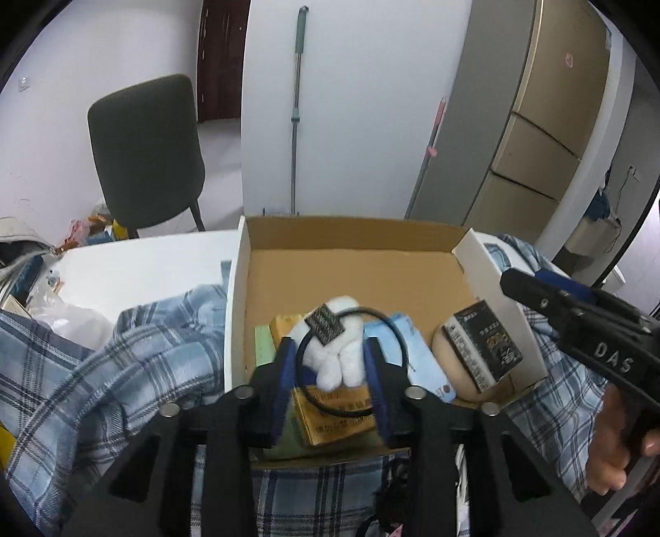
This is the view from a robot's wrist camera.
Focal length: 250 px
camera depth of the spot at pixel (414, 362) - 15.9 cm
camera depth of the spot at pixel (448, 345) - 17.7 cm
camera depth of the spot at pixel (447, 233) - 25.1 cm
